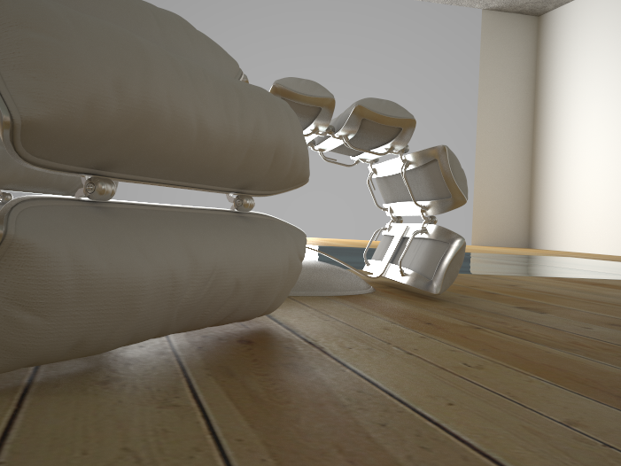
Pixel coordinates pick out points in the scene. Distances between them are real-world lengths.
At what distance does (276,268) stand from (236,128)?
7.3 inches

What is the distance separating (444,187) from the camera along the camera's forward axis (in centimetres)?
151

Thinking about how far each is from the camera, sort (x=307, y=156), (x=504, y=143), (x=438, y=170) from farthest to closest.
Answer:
(x=504, y=143) → (x=438, y=170) → (x=307, y=156)

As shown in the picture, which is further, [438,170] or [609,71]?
[609,71]

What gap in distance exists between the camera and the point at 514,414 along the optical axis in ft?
1.98

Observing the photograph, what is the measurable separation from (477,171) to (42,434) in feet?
25.7

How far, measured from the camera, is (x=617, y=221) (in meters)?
6.77

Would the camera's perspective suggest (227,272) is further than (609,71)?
No

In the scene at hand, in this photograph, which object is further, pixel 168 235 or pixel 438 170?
pixel 438 170

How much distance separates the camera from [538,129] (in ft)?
26.6

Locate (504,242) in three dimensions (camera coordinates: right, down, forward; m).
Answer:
(2.01, 0.09, 8.14)

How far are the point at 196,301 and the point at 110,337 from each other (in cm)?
13

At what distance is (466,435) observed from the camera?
21.0 inches

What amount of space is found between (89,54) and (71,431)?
275mm

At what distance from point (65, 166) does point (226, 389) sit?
0.73ft

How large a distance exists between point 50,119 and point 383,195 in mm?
1446

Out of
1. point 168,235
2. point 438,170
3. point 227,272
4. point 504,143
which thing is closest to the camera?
point 168,235

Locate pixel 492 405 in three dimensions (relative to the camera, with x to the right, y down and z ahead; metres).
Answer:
(0.14, 0.14, 0.63)

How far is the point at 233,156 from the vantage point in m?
0.82

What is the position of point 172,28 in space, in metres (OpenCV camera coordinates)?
(-0.16, -0.24, 0.92)

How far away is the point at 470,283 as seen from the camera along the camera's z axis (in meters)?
2.11

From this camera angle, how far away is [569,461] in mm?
485

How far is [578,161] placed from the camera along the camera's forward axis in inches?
290
